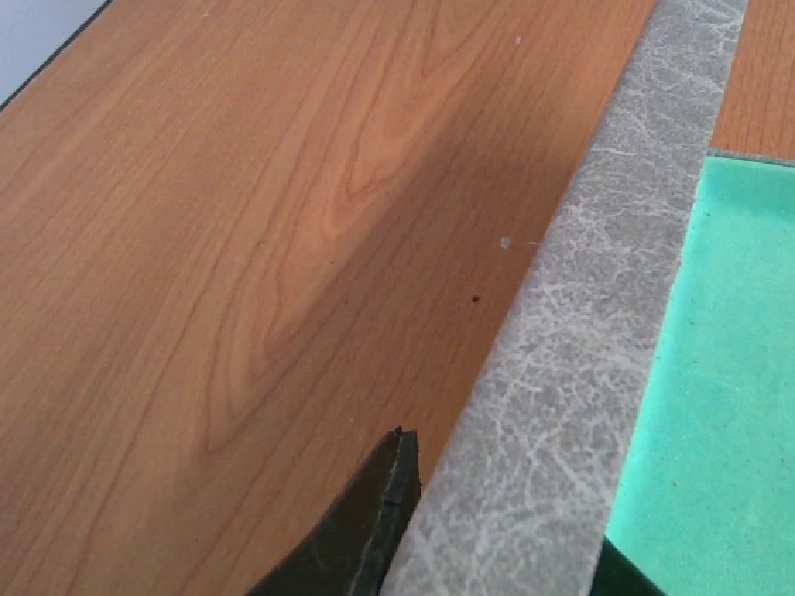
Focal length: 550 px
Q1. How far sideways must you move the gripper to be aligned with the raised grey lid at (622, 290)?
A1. right 2.0 cm

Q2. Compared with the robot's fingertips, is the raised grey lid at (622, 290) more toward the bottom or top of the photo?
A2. top

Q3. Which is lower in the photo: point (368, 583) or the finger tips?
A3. point (368, 583)

